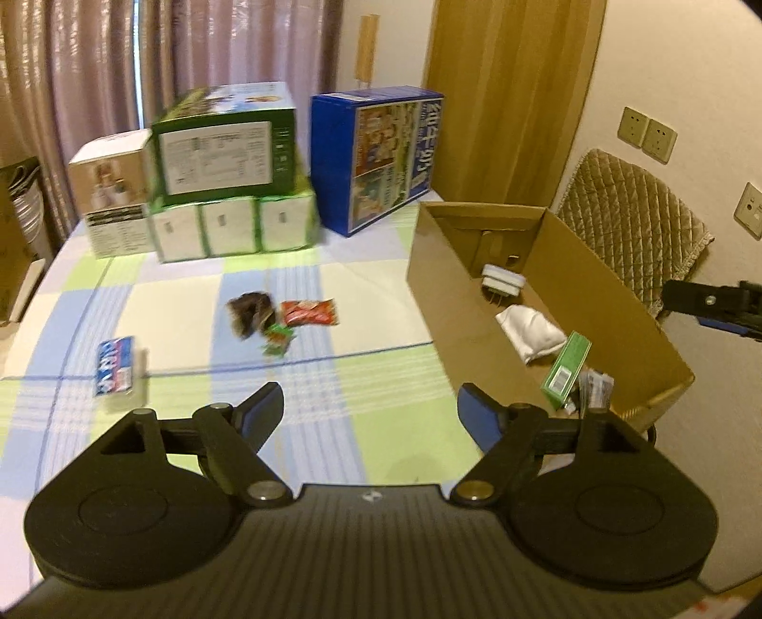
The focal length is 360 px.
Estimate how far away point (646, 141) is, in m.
0.61
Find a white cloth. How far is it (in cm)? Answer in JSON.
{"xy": [529, 334], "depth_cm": 40.0}
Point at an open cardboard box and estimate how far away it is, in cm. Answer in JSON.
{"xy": [615, 305], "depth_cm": 37.0}
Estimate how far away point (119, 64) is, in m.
0.88
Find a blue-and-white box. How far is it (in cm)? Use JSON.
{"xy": [115, 367], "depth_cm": 31.5}
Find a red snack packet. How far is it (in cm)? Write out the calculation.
Location: (310, 312)
Edge pixels: (280, 314), (336, 312)
Apparent size = √((336 − 280)² + (314 − 312)²) = 56 px
Real size ≈ 7.0 cm
Distance = focal length × real size ÷ apparent size = 360 × 7.0 ÷ 56 = 45.0 cm
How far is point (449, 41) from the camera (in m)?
0.58
